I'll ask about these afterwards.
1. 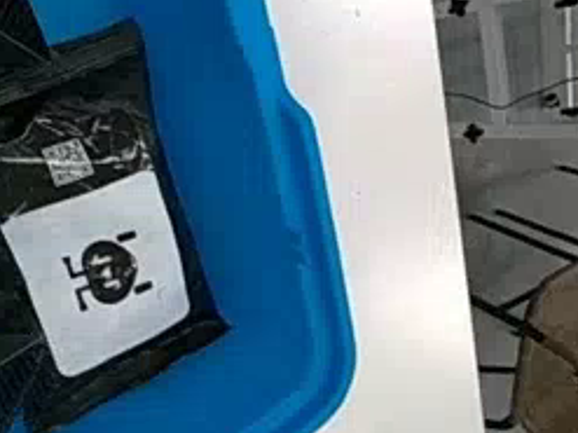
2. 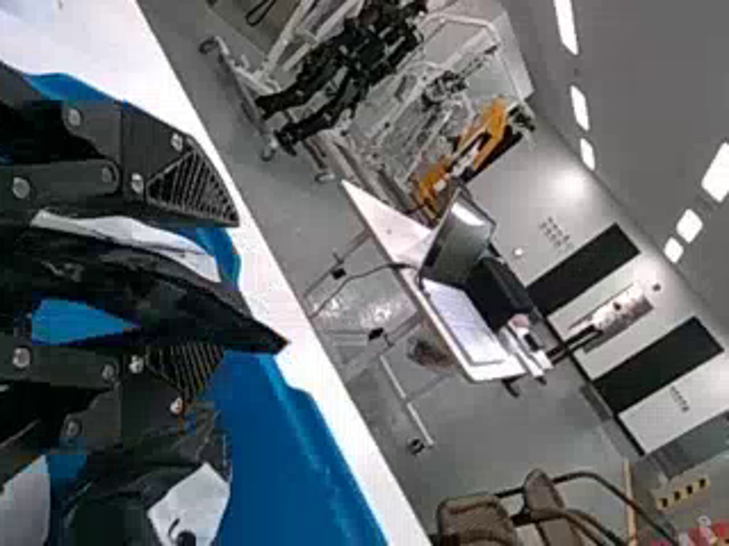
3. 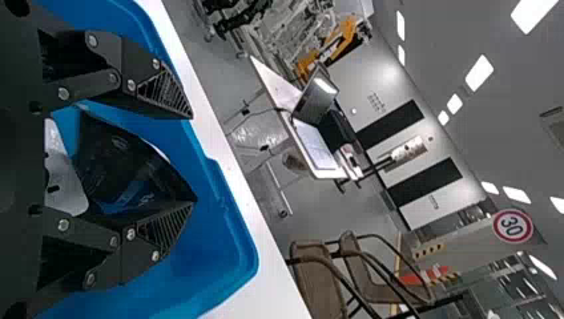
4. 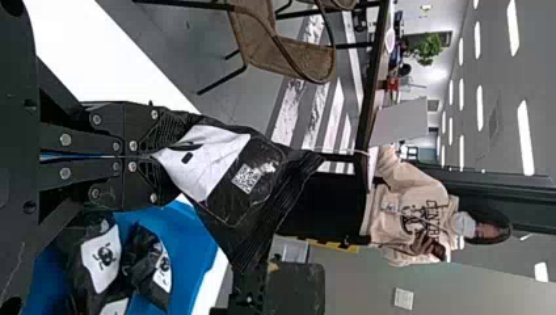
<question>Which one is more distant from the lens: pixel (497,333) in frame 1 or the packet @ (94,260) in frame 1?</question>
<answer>Farther: pixel (497,333) in frame 1</answer>
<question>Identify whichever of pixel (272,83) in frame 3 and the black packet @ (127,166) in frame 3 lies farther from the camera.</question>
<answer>It would be pixel (272,83) in frame 3.</answer>
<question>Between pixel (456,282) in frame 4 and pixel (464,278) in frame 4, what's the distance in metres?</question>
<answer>0.062 m</answer>
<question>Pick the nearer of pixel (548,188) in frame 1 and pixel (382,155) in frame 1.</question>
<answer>Pixel (382,155) in frame 1 is the nearer one.</answer>
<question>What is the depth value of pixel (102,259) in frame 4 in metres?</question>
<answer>That's 0.349 m.</answer>
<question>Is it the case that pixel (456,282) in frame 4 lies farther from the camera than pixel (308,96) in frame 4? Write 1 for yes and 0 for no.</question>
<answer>0</answer>
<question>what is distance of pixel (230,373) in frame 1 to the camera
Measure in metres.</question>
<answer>Looks like 0.215 m.</answer>
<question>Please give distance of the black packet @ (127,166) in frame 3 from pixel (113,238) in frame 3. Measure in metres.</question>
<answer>Looks like 0.094 m.</answer>
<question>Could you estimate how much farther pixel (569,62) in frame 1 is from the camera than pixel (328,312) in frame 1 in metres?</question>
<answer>My estimate is 1.732 m.</answer>
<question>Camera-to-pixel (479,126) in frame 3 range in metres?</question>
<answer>It's roughly 5.894 m from the lens.</answer>
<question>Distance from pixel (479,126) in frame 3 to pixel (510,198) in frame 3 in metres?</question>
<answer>It's about 2.235 m.</answer>
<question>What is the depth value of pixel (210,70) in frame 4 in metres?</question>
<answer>The camera is 1.722 m from pixel (210,70) in frame 4.</answer>
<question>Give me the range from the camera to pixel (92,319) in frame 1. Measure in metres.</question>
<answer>Maybe 0.185 m.</answer>
